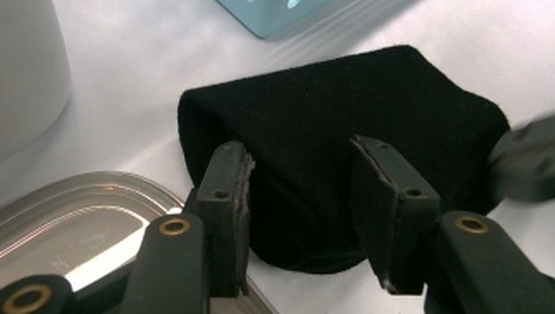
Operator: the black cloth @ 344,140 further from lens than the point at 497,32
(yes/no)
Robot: No
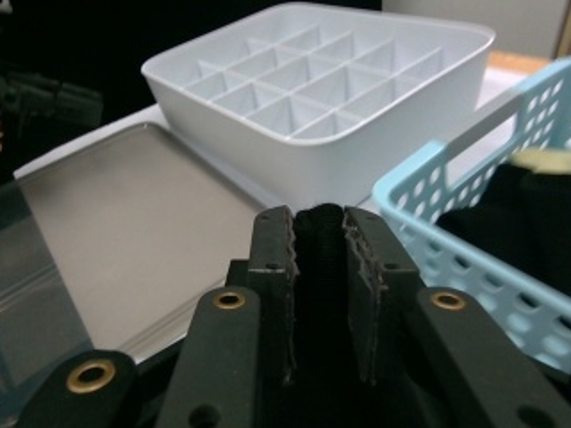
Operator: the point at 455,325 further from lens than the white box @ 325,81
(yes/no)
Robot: No
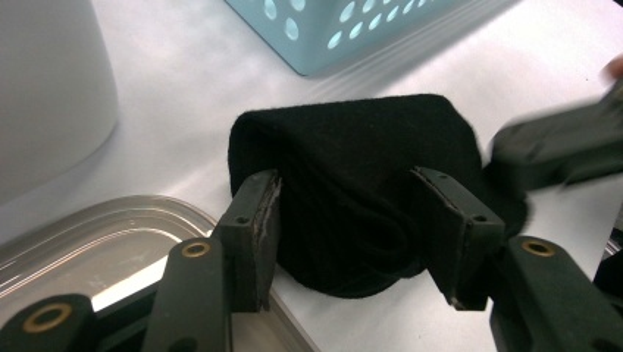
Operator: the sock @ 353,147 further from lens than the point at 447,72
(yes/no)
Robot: No
